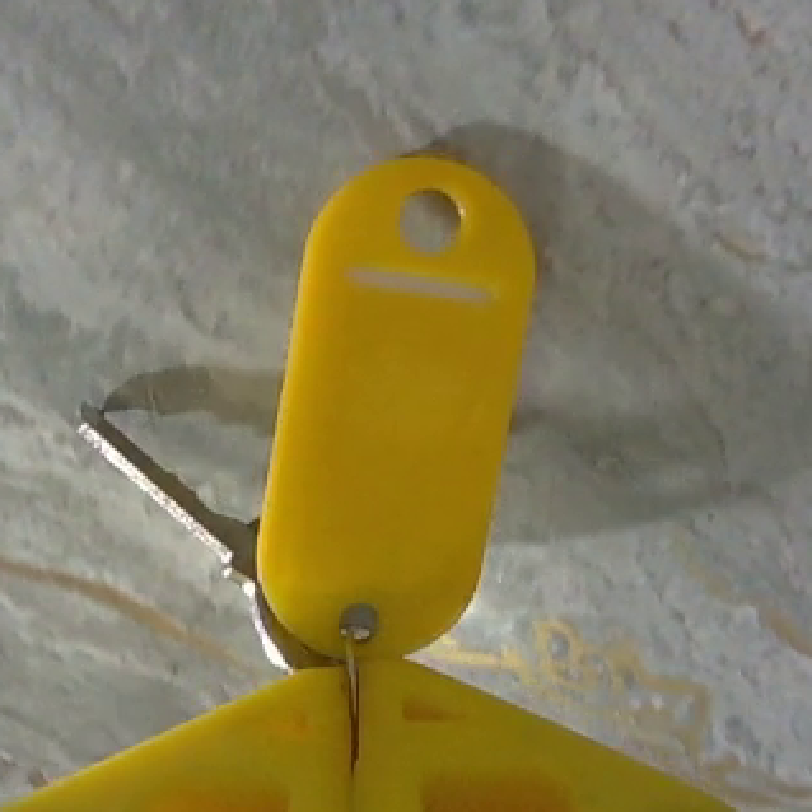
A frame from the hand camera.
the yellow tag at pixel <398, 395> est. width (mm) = 22
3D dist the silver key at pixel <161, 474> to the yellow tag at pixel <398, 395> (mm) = 31
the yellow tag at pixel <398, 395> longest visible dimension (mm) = 47
